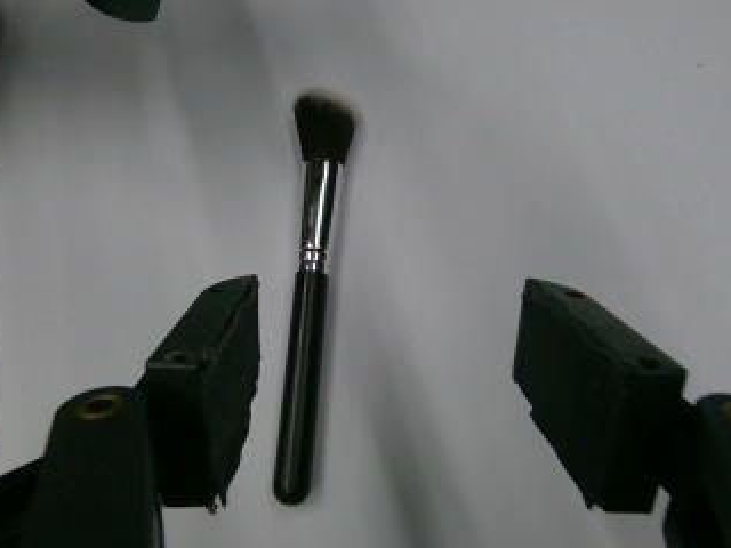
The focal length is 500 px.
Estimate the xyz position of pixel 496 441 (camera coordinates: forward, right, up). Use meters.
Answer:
(0.163, 0.042, -0.055)

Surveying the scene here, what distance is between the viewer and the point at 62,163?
0.695 ft

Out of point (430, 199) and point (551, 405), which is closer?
point (551, 405)

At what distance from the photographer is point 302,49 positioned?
0.231m

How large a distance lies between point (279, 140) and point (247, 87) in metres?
0.034

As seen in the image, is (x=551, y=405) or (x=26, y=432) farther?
(x=26, y=432)

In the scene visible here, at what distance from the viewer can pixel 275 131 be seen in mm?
214

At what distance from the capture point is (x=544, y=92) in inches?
8.56

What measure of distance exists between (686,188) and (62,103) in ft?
0.892

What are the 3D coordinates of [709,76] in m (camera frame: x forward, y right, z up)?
(0.218, 0.146, 0.084)

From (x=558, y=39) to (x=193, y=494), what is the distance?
238 millimetres

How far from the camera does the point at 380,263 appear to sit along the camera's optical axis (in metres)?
0.189

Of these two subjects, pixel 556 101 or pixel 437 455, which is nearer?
pixel 437 455

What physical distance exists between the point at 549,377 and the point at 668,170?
0.153 metres

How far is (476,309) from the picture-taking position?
18.1 cm

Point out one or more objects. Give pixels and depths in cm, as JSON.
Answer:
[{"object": "brush", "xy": [311, 284], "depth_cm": 18.2}]

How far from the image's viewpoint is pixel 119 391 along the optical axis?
0.218 ft

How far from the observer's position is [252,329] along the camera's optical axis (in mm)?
93
